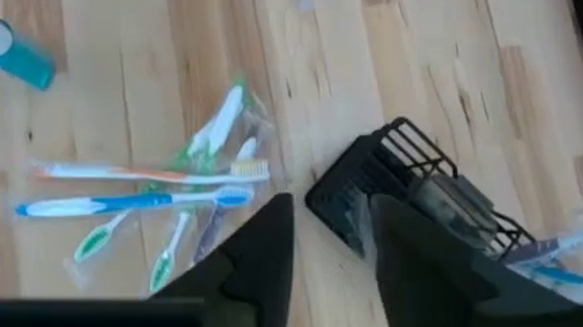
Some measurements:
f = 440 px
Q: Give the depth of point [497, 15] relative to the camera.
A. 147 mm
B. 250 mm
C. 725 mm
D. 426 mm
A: D
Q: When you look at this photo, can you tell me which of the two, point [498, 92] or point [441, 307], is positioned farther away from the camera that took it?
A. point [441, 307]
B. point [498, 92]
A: B
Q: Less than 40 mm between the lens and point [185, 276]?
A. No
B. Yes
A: A
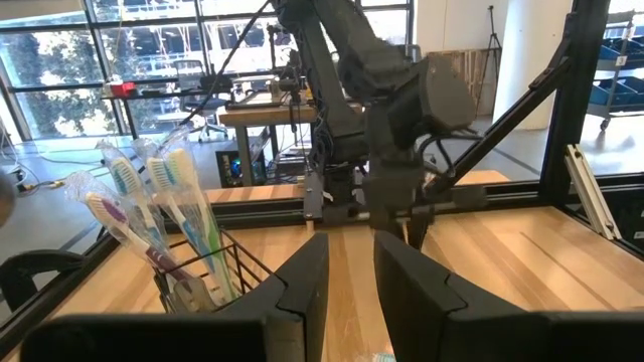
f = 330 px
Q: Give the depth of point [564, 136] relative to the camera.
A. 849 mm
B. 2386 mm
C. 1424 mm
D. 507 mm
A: D
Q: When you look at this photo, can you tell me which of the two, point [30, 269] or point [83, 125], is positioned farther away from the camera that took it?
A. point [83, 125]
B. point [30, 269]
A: A
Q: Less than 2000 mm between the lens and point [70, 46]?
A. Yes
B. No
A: B
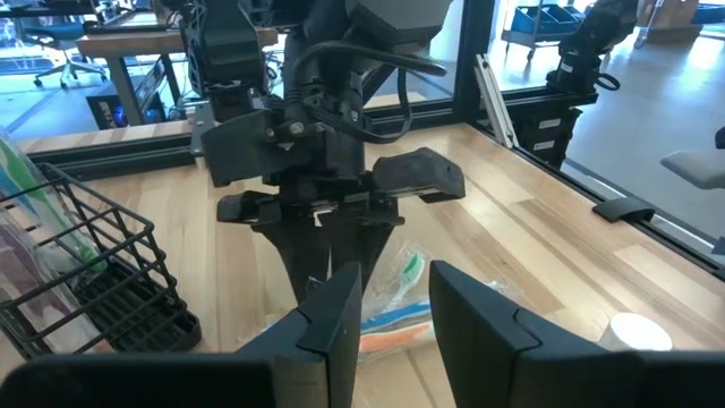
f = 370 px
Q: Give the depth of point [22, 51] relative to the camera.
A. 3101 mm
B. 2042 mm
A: A
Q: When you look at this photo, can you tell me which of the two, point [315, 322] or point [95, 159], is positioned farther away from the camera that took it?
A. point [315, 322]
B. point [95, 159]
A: B
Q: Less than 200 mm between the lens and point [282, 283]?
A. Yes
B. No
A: B
